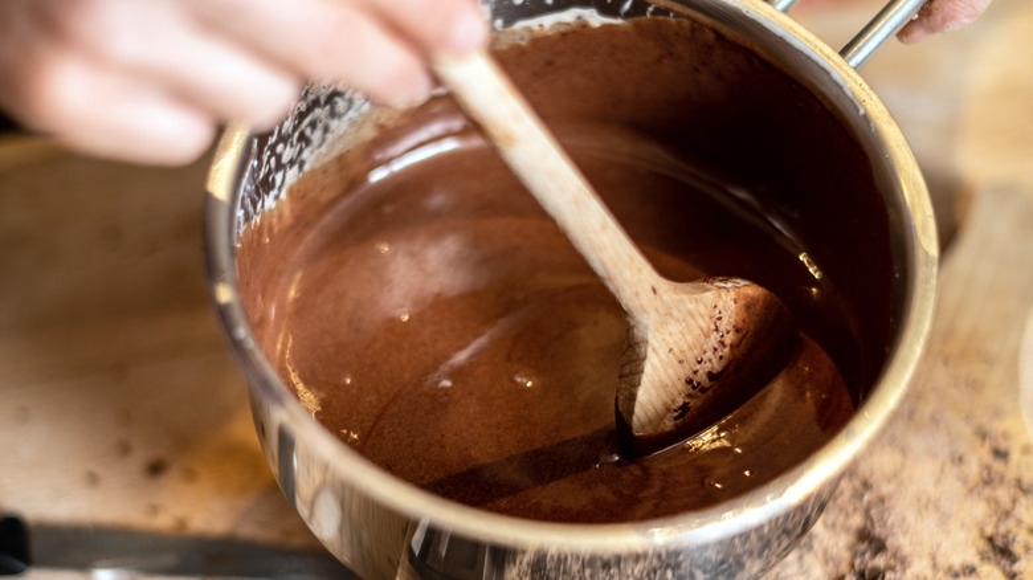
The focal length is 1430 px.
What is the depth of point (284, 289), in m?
0.455
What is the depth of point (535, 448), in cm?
41.0
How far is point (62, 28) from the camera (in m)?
0.318
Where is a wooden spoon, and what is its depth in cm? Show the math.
Location: (664, 314)
Opposite edges: (457, 60), (735, 405)
Apparent size = sqrt((735 - 457)**2 + (405 - 60)**2) = 443 px
True size ~ 12.5 cm
Distance from the camera = focal length * true size / apparent size = 1430 * 12.5 / 443 = 40.3 cm
